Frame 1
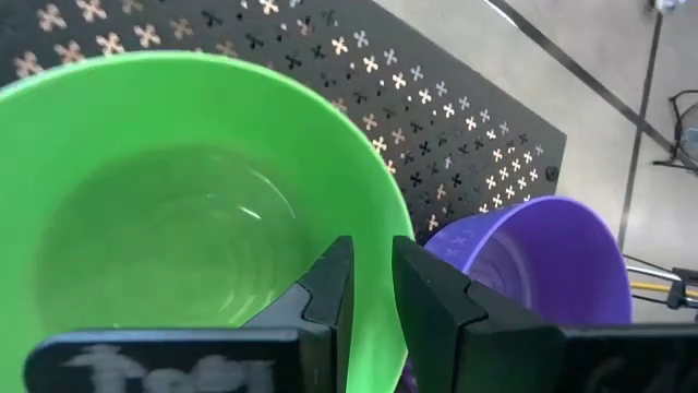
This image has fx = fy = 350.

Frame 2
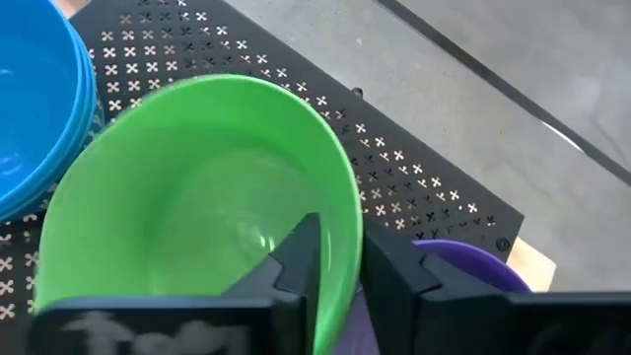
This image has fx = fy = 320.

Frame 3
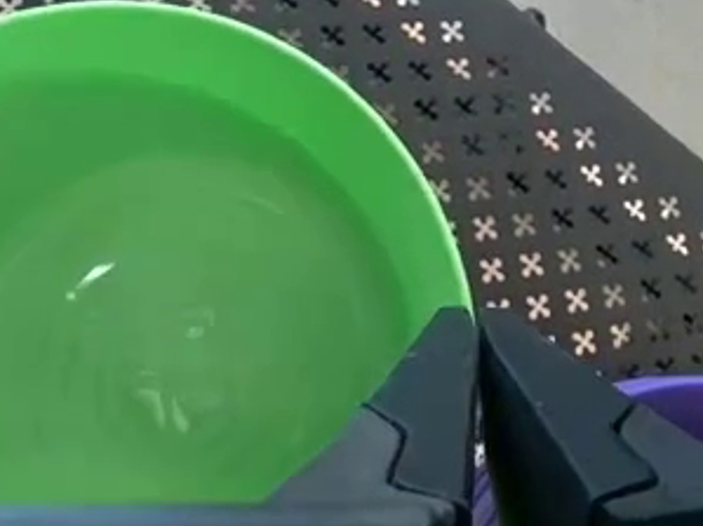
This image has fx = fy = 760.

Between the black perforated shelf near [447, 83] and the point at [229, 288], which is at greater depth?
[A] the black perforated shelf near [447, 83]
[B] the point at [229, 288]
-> A
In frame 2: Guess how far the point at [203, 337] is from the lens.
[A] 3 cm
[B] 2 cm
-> A
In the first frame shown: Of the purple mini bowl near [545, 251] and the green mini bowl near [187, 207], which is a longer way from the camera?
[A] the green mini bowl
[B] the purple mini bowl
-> B
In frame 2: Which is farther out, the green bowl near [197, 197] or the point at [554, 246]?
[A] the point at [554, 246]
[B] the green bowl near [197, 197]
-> A
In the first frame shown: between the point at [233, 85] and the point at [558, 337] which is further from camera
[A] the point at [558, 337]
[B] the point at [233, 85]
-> B
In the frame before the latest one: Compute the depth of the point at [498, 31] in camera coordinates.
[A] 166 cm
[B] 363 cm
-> A
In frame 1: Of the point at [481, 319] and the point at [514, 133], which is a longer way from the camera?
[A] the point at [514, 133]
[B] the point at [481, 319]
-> A
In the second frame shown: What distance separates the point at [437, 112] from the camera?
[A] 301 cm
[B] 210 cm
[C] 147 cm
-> C
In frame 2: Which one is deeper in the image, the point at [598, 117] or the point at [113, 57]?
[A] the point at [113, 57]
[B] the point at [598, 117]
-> B
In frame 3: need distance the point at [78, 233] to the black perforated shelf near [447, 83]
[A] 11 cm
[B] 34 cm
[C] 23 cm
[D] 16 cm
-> A
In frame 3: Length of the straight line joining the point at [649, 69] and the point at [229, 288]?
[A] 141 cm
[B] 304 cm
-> A
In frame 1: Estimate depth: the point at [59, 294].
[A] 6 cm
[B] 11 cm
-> B
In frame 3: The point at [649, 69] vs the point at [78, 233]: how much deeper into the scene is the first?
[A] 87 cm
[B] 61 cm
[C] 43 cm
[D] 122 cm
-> D
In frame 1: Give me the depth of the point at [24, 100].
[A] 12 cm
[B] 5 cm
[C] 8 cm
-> C
